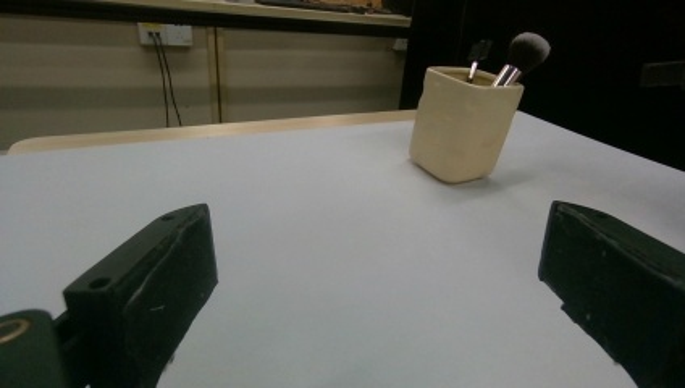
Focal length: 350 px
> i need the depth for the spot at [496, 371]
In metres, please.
About 0.197 m.
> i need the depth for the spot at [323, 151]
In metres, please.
About 0.424 m.
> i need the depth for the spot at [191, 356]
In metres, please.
About 0.183 m.
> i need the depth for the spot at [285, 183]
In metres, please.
About 0.346 m.
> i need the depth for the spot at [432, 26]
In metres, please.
About 1.338 m.
